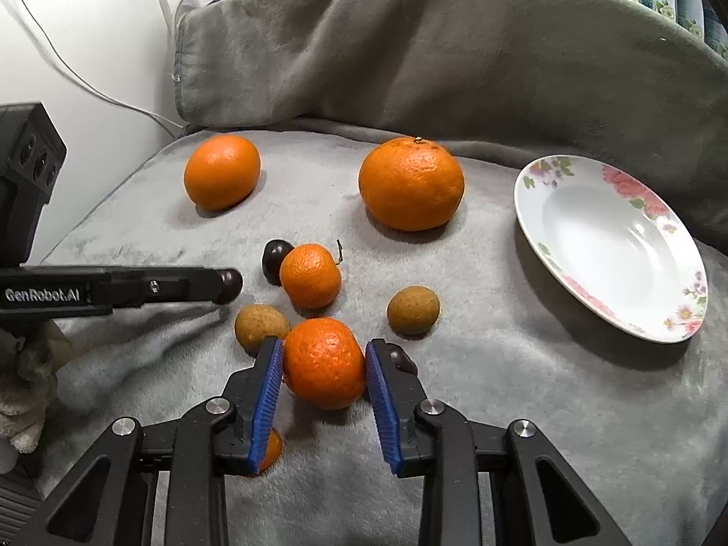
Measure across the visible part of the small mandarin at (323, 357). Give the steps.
Physical size ≈ 3.7 cm
Edge pixels: (322, 317), (326, 410)
Size in pixels = √((326 − 322)² + (410 − 317)²) = 93 px
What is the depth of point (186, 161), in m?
0.36
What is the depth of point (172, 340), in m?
0.18
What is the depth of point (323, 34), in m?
0.24
